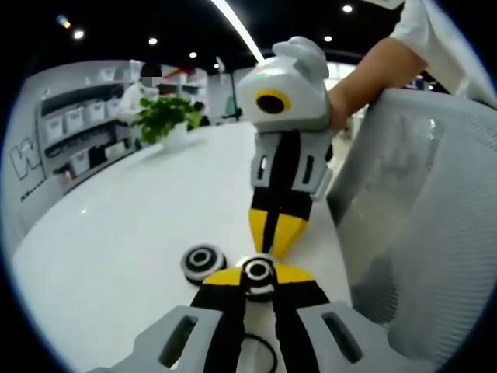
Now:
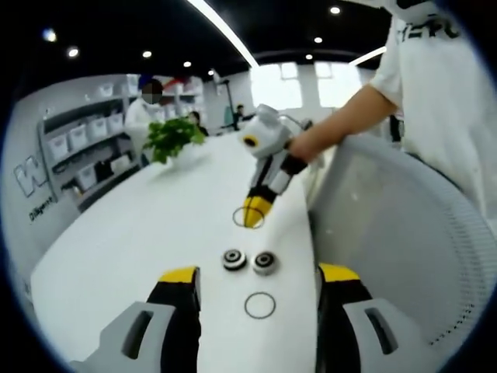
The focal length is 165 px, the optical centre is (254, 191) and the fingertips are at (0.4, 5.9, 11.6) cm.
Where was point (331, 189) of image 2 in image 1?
[361, 166]
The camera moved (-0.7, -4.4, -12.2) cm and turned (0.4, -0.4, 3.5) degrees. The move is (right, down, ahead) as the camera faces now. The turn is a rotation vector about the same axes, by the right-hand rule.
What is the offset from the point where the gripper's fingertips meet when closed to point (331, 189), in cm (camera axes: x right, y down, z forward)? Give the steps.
Same point in image 1: (361, 166)
Lens distortion: too large to triangulate
Depth ≈ 30.8 cm
Right of the camera ≈ 15.7 cm
Down from the camera ≈ -0.3 cm
From the fingertips = (right, down, depth) − fingertips = (15.7, -0.3, 30.8) − (0.4, 5.9, 11.6) = (15.3, -6.2, 19.2) cm
Is that point where the fingertips would close? no
